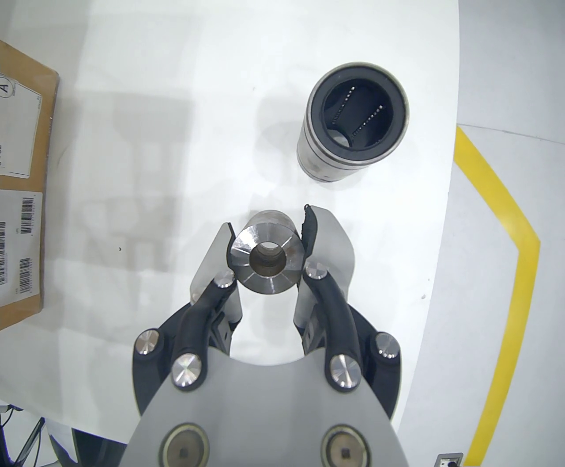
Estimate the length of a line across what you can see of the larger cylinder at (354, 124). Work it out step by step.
Physical span ≈ 5.0 cm
Endpoints: (305, 113), (403, 136)
Span in the image = sqrt((403 - 305)^2 + (136 - 113)^2) = 101 px
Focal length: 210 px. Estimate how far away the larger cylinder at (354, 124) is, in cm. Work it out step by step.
Depth = focal length * physical span / span in the image = 210 * 5.0 / 101 = 10.4 cm
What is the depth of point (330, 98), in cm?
11.0
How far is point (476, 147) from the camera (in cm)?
72.4
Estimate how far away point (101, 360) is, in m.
0.197
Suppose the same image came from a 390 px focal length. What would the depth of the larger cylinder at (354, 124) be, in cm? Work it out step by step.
Depth = focal length * physical span / span in the image = 390 * 5.0 / 101 = 19.3 cm
